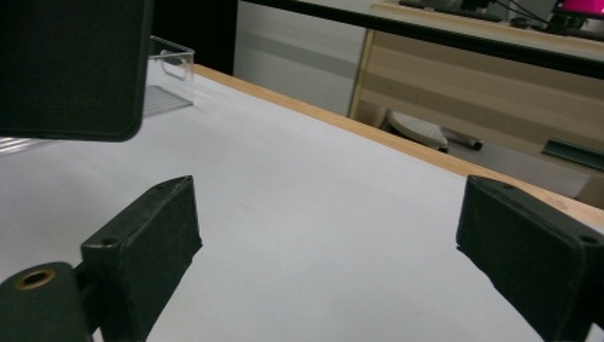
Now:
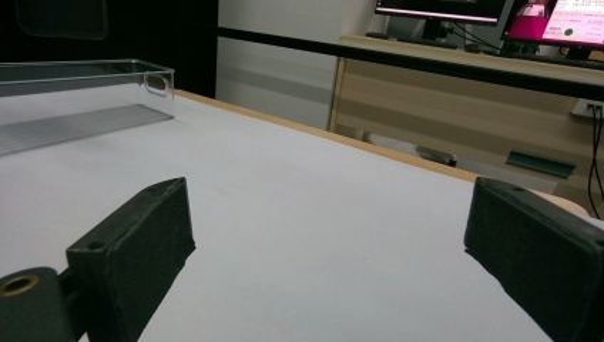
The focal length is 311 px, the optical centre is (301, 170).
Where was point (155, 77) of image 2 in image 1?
[175, 59]
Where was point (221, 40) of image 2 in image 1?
[242, 4]
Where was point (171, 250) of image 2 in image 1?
on the gripper
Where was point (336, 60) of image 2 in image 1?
[365, 31]
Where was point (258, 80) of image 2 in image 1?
[279, 49]
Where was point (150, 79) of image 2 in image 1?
[168, 61]
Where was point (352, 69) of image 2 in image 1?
[381, 41]
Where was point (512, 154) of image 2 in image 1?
[549, 143]
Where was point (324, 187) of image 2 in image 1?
[360, 201]
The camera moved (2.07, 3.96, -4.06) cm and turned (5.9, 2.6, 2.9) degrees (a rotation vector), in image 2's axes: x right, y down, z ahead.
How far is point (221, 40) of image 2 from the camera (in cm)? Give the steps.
Match in image 1: (242, 4)
Lens distortion: small
Corrected for the turn = (242, 4) rotated by (-5.9, -2.6, -2.9) degrees = (223, 45)
Disparity in y = 45 − 40 = 5 px, too small to triangulate
Depth ≈ 173.4 cm
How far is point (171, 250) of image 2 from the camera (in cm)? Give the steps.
Match in image 1: it moves with the camera, so can't triangulate
Depth ≈ 8.2 cm
